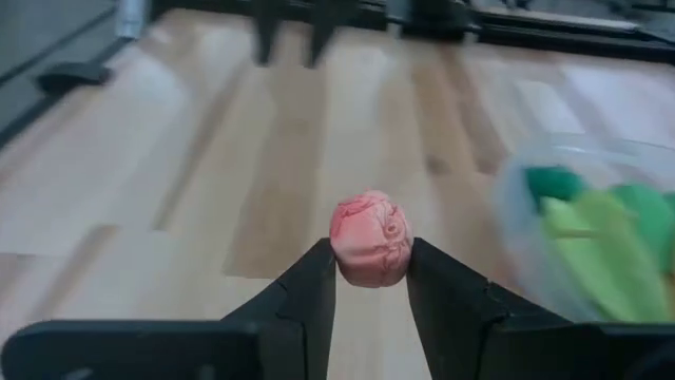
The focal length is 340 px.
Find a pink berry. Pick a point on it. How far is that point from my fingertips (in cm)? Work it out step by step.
Where the fingertips would meet: at (372, 250), depth ~ 10.9 cm
Pink berry: at (367, 239), depth ~ 9.3 cm
Ahead = object depth - fingertip depth = 9.3 - 10.9 = -1.6 cm
Right of the fingertips ~ -0.3 cm
Down from the fingertips ~ -0.6 cm
Straight-line distance = sqrt(ahead**2 + right**2 + down**2) = sqrt((-1.6)**2 + (-0.3)**2 + (-0.6)**2) = 1.7 cm
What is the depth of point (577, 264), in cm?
15.7
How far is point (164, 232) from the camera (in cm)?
21.3
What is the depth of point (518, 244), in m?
0.18
